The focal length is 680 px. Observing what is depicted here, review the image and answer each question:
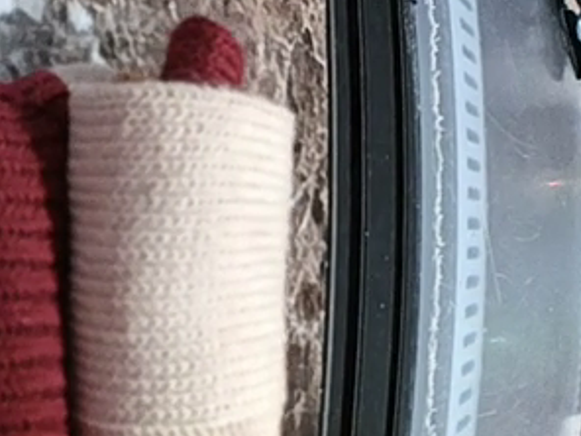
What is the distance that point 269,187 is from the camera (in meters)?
0.084

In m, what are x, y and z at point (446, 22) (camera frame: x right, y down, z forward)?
(0.059, -0.070, 0.237)

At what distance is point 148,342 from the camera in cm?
7.2

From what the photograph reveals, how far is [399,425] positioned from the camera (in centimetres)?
20.4

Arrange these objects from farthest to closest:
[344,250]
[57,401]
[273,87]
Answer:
[344,250] → [273,87] → [57,401]

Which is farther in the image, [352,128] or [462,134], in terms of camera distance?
[462,134]

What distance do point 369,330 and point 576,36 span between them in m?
0.388

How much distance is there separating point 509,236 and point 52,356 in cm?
26.8

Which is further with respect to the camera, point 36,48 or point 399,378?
point 399,378

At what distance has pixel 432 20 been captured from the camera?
22.0 cm

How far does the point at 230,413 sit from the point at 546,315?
14.16 inches

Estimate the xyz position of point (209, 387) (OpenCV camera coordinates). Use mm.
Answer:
(-9, 19, 75)

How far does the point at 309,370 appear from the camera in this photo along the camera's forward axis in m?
0.157

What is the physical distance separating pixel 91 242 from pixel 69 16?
43 millimetres

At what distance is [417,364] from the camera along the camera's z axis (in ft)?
0.699

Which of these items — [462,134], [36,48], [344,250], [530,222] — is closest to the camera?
[36,48]

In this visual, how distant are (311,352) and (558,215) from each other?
32.1 cm

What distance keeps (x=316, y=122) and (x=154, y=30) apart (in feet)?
0.187

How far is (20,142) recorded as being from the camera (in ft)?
0.228

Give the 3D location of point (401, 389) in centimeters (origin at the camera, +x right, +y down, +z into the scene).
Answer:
(3.5, 5.3, 20.4)

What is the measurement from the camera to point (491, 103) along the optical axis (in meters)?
0.282

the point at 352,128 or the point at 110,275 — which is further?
the point at 352,128

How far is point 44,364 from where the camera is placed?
2.65 inches
